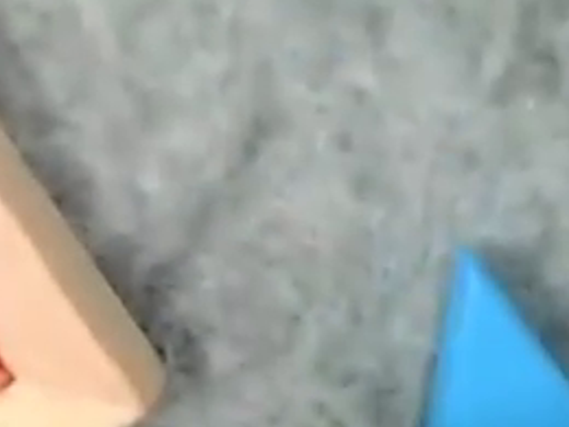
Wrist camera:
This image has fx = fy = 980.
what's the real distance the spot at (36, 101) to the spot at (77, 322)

I get 0.8 in.

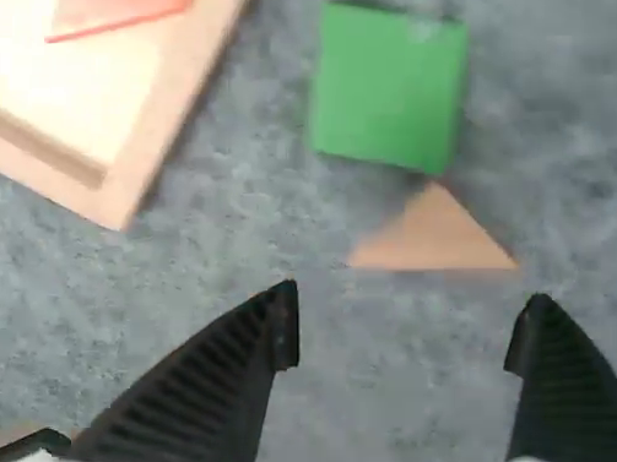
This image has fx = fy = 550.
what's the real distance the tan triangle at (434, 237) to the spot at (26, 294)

I get 5.0 in.

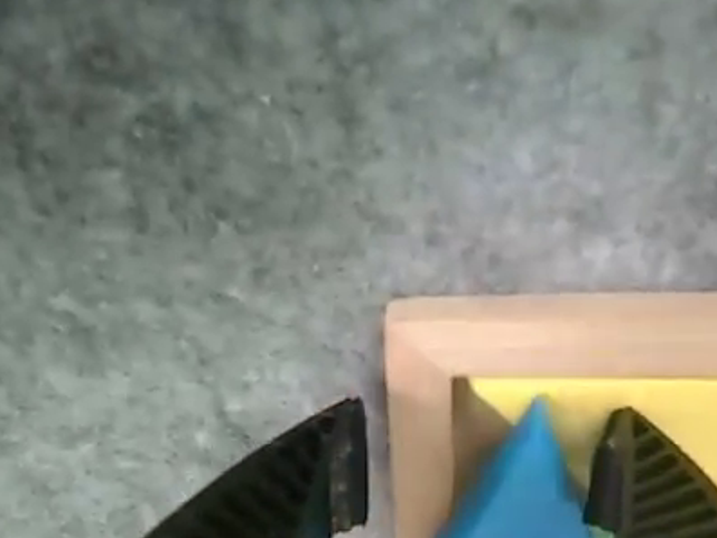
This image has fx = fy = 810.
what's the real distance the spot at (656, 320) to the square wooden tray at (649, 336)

I get 0.1 in.

